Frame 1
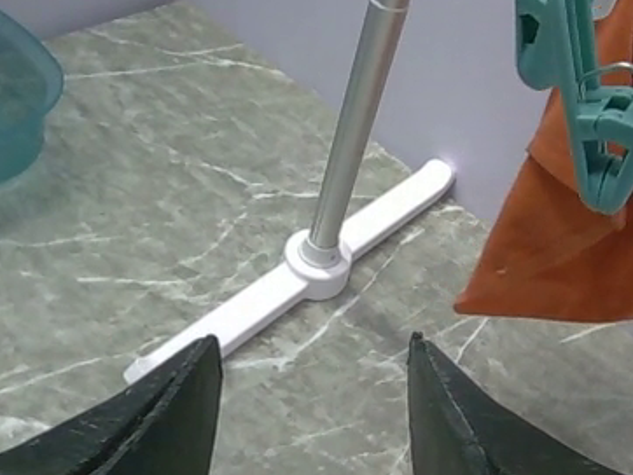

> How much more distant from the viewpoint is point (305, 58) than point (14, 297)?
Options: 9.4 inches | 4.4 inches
9.4 inches
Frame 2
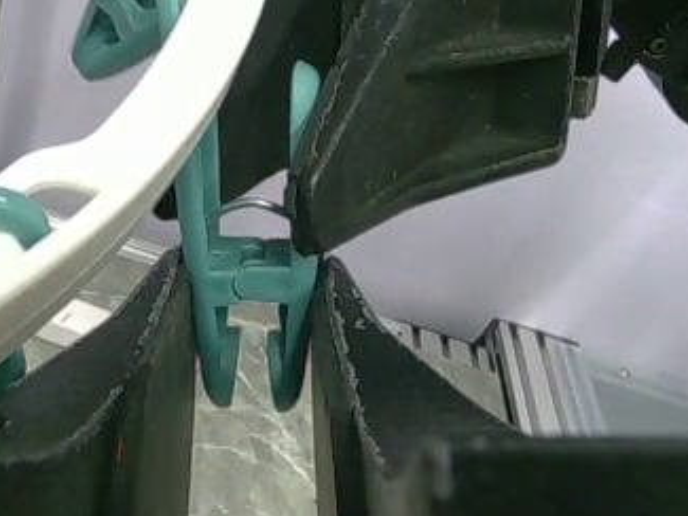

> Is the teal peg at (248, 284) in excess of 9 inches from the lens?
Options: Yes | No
No
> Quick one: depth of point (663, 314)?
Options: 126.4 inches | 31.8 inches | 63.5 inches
31.8 inches
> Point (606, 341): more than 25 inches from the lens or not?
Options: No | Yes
Yes
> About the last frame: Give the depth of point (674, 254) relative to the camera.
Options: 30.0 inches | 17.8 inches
30.0 inches
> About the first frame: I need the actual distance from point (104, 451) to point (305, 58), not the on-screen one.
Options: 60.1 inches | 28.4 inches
28.4 inches
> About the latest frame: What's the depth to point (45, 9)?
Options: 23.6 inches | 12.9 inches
23.6 inches
